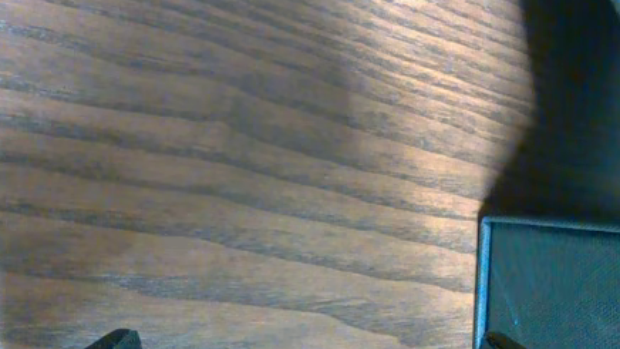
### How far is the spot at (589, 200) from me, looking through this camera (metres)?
It's roughly 0.211 metres from the lens.

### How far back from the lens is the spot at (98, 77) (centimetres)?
It's about 11.8 centimetres away.

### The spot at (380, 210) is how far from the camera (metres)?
Roughly 0.158 metres from the viewpoint.

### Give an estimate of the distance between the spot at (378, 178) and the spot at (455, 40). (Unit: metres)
roughly 0.062 metres

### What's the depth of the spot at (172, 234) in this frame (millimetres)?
Somewhere near 126 millimetres.

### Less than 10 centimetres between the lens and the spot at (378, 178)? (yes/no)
No.

